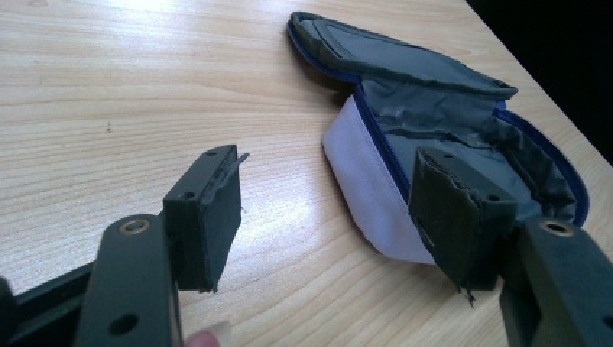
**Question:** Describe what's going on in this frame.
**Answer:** A fabric pouch with a dark lining sits unzipped on a light wood-grain surface, with its lid flipped back. The two dark gripper jaws are open in the foreground, and the right one overlaps the pouch. A bit of a fingertip shows at the bottom edge.

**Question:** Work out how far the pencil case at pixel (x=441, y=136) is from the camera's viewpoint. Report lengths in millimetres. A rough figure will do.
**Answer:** 271 mm

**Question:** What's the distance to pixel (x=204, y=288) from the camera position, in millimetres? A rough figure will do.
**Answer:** 80 mm

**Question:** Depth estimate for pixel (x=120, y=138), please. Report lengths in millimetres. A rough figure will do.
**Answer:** 153 mm

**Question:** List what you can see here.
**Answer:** An open zippered pouch, a light wood-grain tabletop, two dark gripper jaws and part of a fingertip.

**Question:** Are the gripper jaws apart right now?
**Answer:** Yes, there's a clear gap between them.

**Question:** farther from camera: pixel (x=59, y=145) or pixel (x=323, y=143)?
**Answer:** pixel (x=323, y=143)

